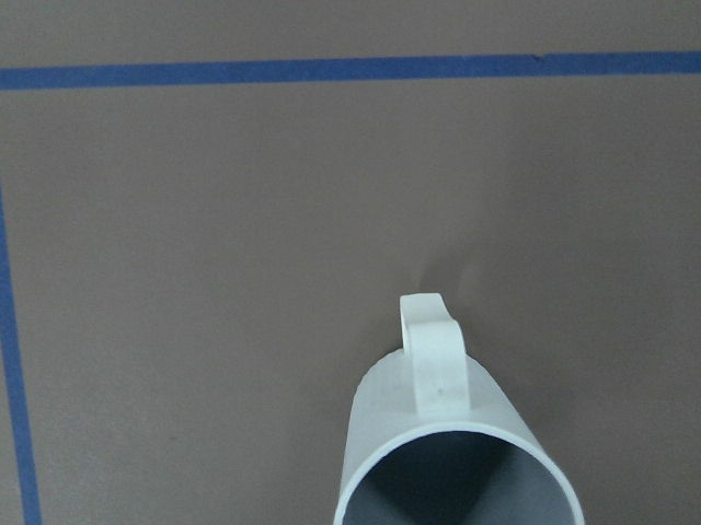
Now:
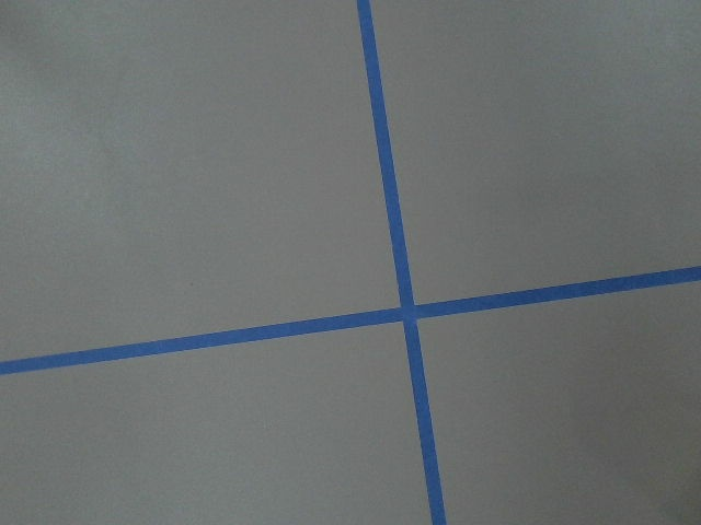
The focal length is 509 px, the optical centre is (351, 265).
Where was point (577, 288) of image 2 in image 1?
[226, 71]
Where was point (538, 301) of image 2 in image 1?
[167, 85]
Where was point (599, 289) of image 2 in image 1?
[257, 77]
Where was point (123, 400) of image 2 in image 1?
out of view
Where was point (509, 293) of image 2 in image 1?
[128, 68]
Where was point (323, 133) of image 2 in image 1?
out of view
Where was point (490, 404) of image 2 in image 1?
[88, 226]
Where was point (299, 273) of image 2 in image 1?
out of view
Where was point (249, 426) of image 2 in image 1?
out of view
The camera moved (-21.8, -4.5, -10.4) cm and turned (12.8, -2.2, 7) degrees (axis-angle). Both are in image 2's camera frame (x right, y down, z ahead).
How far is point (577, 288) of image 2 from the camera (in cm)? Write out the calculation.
Match in image 1: (226, 71)
Lens distortion: small
Without the rotation = (226, 71) rotated by (-12.8, 2.2, -7) degrees = (238, 208)
Shift in x = 238 - 577 = -339 px
Pixels from centre = 238 - 351 = -113 px
Depth = (focal length * move right - pixels from centre * move ahead) / shift = (509 * (-21.8) - (-113) * (-10.4)) / (-339) = (-11096.2 - 1175.2) / (-339) = -12271.4 / (-339) = 36.2 cm
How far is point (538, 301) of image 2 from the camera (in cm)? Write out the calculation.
Match in image 1: (167, 85)
Lens distortion: small
Without the rotation = (167, 85) rotated by (-12.8, 2.2, -7) degrees = (184, 227)
Shift in x = 184 - 538 = -354 px
Pixels from centre = 184 - 351 = -167 px
Depth = (focal length * move right - pixels from centre * move ahead) / shift = (509 * (-21.8) - (-167) * (-10.4)) / (-354) = (-11096.2 - 1736.8) / (-354) = -12833 / (-354) = 36.3 cm
